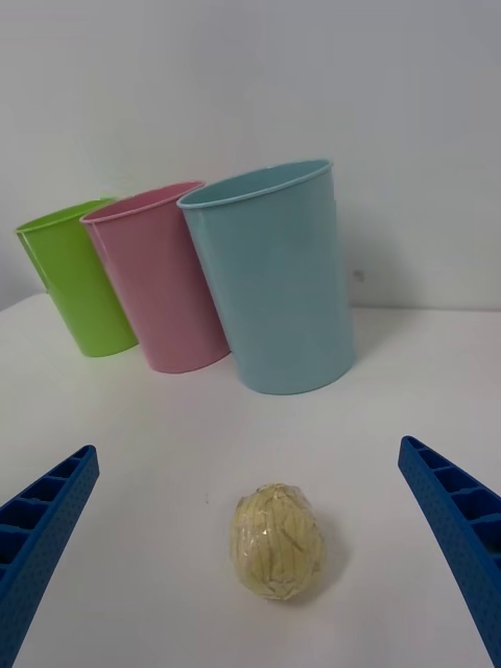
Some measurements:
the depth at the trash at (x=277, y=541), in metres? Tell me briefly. It's about 0.250 m away.
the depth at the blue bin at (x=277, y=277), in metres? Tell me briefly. It's about 0.389 m away.
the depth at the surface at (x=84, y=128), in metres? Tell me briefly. It's about 0.731 m away.
